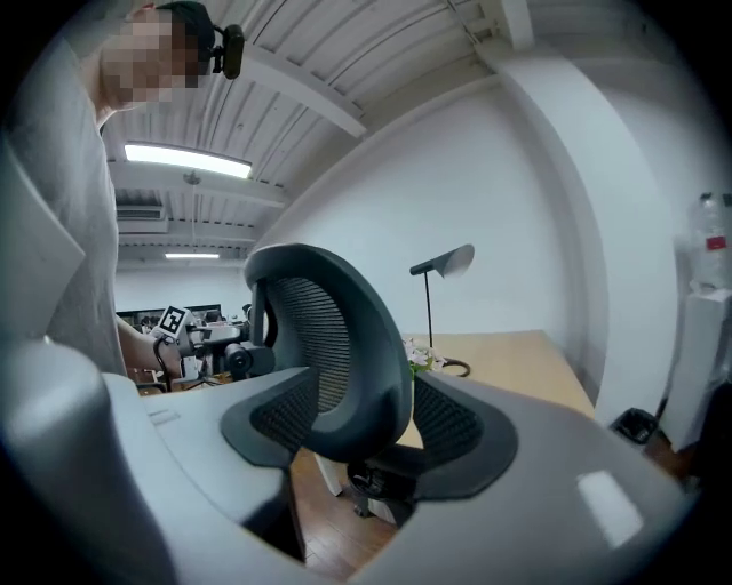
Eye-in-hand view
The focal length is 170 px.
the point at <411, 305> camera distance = 133 cm
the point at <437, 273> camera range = 118 cm
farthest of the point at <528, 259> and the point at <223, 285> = The point at <223, 285>
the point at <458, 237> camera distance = 107 cm
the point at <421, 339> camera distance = 111 cm
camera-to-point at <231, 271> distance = 401 cm
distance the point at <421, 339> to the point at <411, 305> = 31 cm
